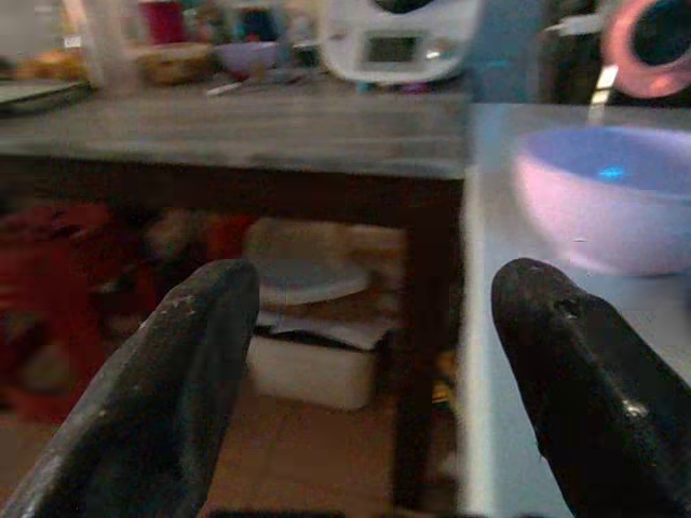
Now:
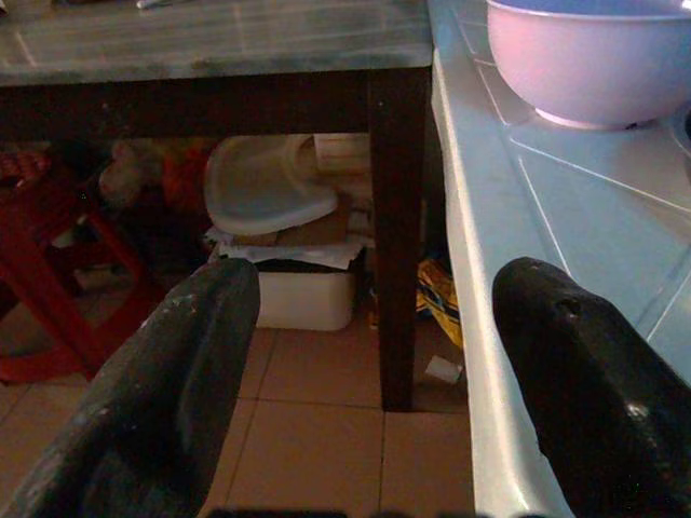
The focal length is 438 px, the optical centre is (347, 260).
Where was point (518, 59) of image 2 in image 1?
[538, 204]
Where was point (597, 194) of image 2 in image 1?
hidden
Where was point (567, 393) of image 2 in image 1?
on the gripper
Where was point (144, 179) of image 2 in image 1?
[189, 237]
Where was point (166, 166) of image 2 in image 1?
[212, 228]
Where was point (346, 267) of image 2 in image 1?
[369, 347]
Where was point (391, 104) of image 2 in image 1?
[425, 207]
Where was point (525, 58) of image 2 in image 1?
[544, 204]
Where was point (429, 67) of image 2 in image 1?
[463, 179]
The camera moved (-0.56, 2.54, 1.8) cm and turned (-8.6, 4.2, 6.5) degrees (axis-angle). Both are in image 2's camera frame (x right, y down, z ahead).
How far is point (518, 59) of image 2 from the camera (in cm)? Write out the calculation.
In image 1: (538, 204)
Lens distortion: small
With the camera's turn undone = (538, 204) rotated by (8.6, -4.2, -6.5) degrees = (495, 118)
Disparity in y = 118 − 59 = 59 px
Pixels from centre = 118 − 260 = -142 px
Depth = (focal length × move down − pixels from centre × move ahead) / disparity = (438 × 2.54 − (-142) × 1.8) / 59 = (1112.52 − (-255.6)) / 59 = 1368.12 / 59 = 23.2 cm
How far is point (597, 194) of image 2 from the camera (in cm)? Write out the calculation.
In image 1: hidden, so can't triangulate
Estimated depth ≈ 19.6 cm
